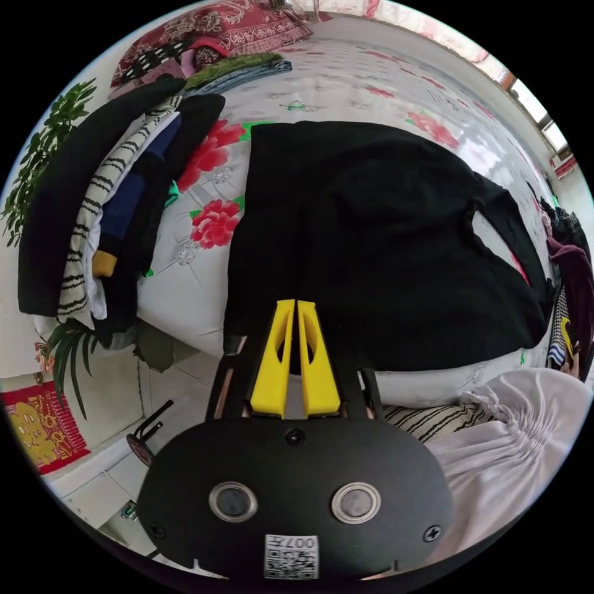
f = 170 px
the floral bed at pixel (185, 290)-to-spot at (150, 372) depth gap (metres) ... 0.831
the black pants at pixel (396, 247) / the floral bed at pixel (185, 290) distance (metres) ... 0.240
lens-to-spot at (443, 286) distance (metres) ... 0.159
est. distance the spot at (214, 237) to the spot at (256, 270) (metres) ... 0.075
sensor-to-black pants at pixel (396, 247) distance (metres) ... 0.161
